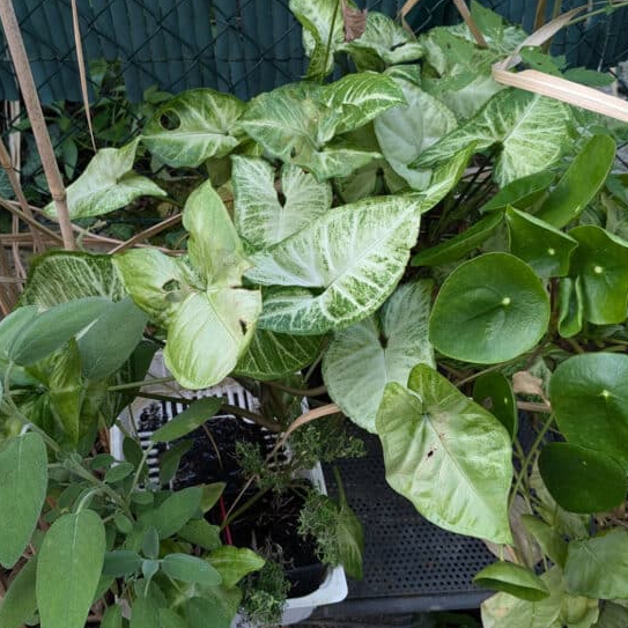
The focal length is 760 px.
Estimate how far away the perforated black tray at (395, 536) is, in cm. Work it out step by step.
Edges: (364, 433), (363, 617)
Actual span: about 24.0 cm
Span in pixels = sqrt((364 - 363)^2 + (617 - 433)^2) = 184 px
Depth = focal length * actual span / span in pixels = 760 * 24.0 / 184 = 99.1 cm
